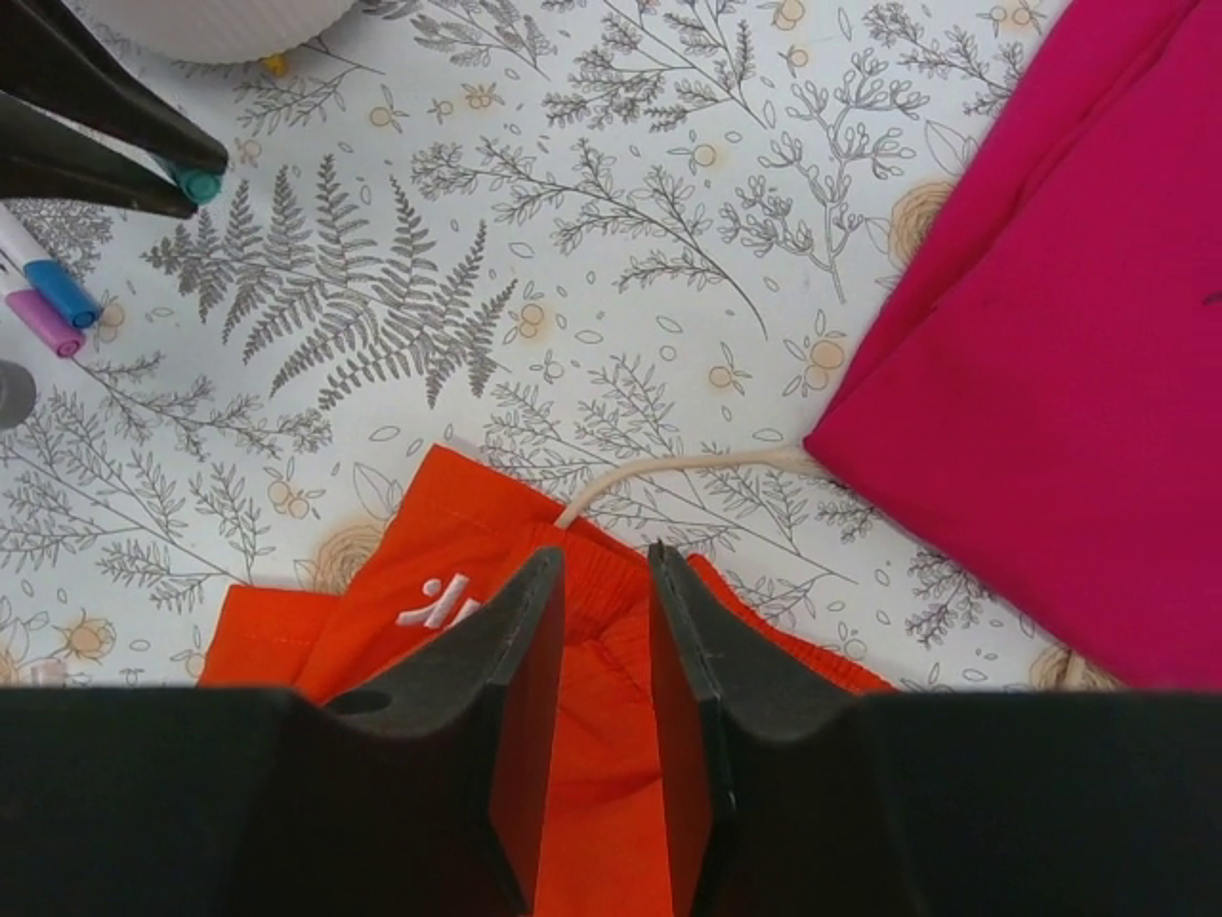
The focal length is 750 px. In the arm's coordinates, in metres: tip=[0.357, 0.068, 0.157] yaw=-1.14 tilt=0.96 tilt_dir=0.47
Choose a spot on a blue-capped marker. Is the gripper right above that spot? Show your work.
Blue-capped marker: at (44, 272)
Spot straight below the gripper: (630, 549)
Error right in the image ≈ -0.240 m
Error up in the image ≈ 0.112 m
Image right, in the arm's axes = (cos(yaw), sin(yaw)) = (cos(-1.14), sin(-1.14)) = (0.418, -0.909)
Image up, in the arm's axes = (-sin(yaw), cos(yaw)) = (0.909, 0.418)
Move = error right × image right + error up × image up = -0.240 × (0.418, -0.909) + 0.112 × (0.909, 0.418) = (0.001, 0.265) m
New position = tip + move = (0.357, 0.068) + (0.001, 0.265) = (0.358, 0.333) m
Length of the move = √(0.001² + 0.265²) = 0.265 m
Lined up (within 0.02 m)? 0.265 ≥ 0.02, so no
